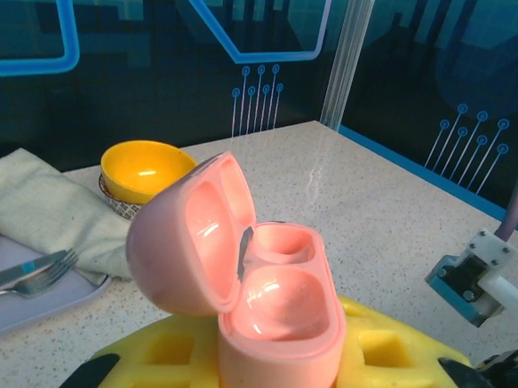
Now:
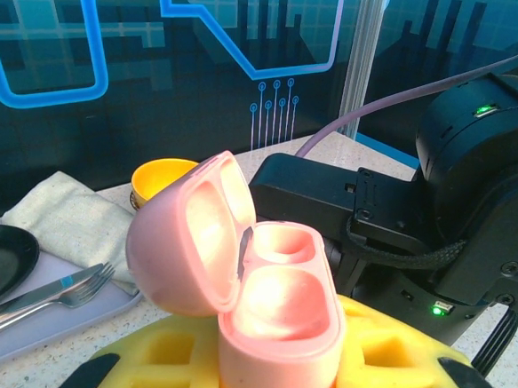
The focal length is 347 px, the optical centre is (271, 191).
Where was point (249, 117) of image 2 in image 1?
[230, 102]
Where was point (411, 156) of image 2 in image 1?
[394, 152]
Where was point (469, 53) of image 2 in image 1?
[457, 50]
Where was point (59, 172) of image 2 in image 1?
[21, 149]
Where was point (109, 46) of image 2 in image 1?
[81, 15]
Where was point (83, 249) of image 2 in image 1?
[44, 234]
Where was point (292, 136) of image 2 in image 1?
[275, 124]
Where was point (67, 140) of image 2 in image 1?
[31, 115]
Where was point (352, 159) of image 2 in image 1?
[334, 151]
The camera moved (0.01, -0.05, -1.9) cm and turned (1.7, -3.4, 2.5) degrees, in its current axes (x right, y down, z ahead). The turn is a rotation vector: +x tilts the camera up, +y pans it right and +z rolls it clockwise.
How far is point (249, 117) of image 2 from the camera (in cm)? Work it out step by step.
Same point in image 1: (230, 102)
Lens distortion: small
With the camera's turn undone = (230, 102) rotated by (-1.7, 3.4, -2.5) degrees = (247, 115)
Shift in x = 247 - 249 = -2 px, too small to triangulate
Estimated depth ≈ 67.4 cm
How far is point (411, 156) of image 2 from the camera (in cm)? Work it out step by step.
Same point in image 1: (394, 152)
Lens distortion: small
With the camera's turn undone = (394, 152) rotated by (-1.7, 3.4, -2.5) degrees = (416, 156)
Shift in x = 416 - 411 = 5 px, too small to triangulate
Estimated depth ≈ 76.2 cm
